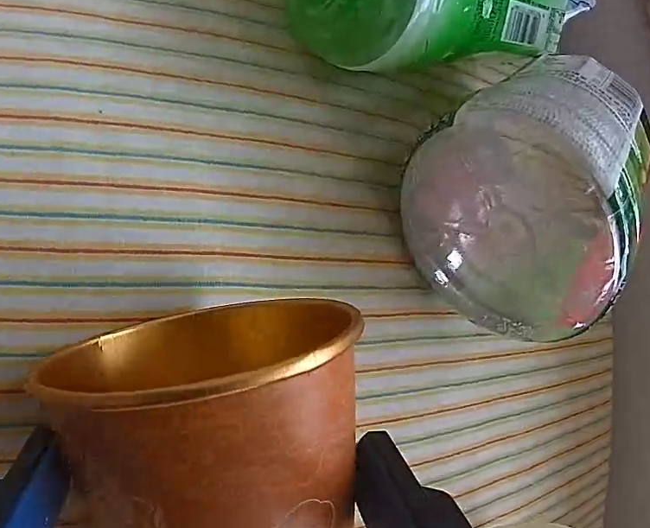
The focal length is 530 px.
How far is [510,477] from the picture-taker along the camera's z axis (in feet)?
0.726

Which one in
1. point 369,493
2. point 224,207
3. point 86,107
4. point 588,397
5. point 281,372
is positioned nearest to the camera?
point 281,372

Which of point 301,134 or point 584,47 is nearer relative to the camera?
point 301,134

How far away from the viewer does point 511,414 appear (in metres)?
0.224

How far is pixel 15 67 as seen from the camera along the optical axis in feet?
0.402

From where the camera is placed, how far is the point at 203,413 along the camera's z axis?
7.7cm

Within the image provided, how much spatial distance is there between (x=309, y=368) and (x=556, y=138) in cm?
9.9

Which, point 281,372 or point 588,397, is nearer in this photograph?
point 281,372

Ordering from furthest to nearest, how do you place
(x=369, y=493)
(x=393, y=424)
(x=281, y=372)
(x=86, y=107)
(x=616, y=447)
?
1. (x=616, y=447)
2. (x=393, y=424)
3. (x=86, y=107)
4. (x=369, y=493)
5. (x=281, y=372)

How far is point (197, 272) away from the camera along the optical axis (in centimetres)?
14.6

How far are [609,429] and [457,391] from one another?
162mm

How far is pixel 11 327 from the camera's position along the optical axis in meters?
0.115

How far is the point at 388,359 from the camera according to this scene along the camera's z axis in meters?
0.183

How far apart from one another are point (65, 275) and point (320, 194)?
8.5 centimetres

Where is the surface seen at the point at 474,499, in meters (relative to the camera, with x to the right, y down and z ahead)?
(0.068, 0.097, 0.205)

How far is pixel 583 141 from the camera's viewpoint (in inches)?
5.29

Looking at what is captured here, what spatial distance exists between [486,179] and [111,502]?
0.407ft

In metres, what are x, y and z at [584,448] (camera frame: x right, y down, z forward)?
(0.153, 0.100, 0.265)

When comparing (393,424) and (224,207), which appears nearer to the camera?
(224,207)

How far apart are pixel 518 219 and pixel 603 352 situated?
0.627ft

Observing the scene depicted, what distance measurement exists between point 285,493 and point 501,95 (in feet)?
0.415

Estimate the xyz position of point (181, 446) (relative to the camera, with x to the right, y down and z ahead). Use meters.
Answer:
(-0.022, 0.028, 0.077)

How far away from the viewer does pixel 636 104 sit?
17.5 cm
